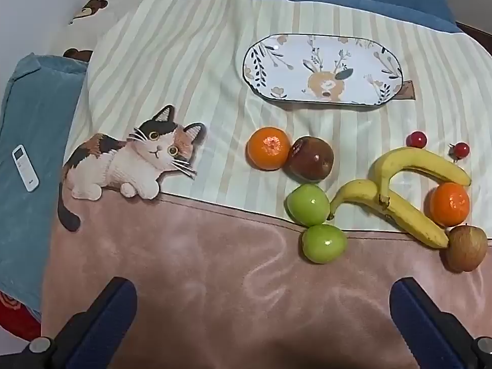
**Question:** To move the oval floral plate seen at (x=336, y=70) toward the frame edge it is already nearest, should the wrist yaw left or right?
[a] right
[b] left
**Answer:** b

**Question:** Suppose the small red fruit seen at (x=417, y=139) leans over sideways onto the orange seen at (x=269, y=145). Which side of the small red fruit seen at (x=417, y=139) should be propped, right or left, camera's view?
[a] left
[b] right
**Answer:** a

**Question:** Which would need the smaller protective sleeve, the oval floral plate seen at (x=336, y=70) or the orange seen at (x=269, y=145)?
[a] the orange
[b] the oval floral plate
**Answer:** a

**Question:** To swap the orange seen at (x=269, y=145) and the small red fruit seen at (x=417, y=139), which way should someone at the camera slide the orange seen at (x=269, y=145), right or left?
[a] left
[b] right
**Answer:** b

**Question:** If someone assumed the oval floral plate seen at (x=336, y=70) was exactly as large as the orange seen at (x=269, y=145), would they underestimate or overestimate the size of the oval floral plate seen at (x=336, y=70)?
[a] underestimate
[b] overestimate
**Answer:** a

